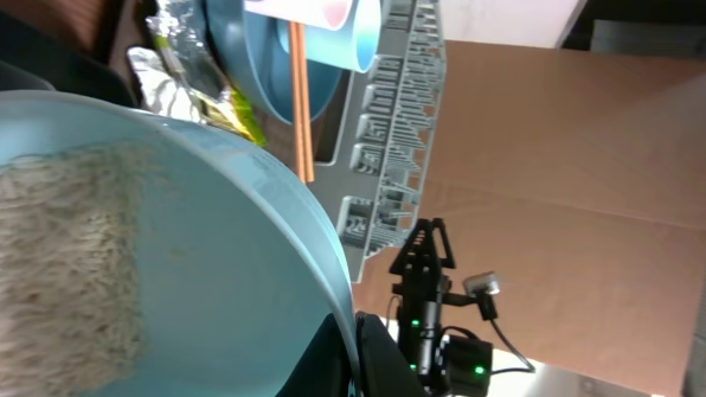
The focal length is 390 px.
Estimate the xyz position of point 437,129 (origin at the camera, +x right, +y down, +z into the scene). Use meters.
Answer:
(0.239, -0.194, 1.088)

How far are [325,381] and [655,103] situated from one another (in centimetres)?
119.1

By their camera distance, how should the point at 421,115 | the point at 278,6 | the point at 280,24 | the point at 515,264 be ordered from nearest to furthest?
the point at 278,6 → the point at 280,24 → the point at 421,115 → the point at 515,264

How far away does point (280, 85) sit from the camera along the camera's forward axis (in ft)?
1.24

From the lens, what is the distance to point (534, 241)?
1.00 metres

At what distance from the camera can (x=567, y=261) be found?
98.0cm

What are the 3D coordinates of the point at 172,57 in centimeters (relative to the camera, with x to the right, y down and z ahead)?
(-10.9, -8.5, 22.9)

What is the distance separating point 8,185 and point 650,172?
117.7cm

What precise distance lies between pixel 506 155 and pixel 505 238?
222mm

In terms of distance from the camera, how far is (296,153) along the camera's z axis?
32.8cm

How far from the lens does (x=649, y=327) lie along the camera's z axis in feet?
3.03

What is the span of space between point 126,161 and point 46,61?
0.383 feet

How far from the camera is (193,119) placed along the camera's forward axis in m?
0.24

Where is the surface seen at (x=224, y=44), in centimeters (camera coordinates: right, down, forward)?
(-9.0, -10.7, 26.5)

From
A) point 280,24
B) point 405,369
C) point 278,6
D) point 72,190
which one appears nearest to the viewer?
point 405,369

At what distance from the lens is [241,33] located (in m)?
0.25

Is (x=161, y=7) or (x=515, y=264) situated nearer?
(x=161, y=7)

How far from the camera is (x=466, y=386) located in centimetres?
49.7

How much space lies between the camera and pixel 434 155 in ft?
3.57

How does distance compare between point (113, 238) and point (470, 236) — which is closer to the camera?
point (113, 238)

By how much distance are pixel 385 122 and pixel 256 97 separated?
0.775 feet

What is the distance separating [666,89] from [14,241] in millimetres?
1235

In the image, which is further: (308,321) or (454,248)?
(454,248)
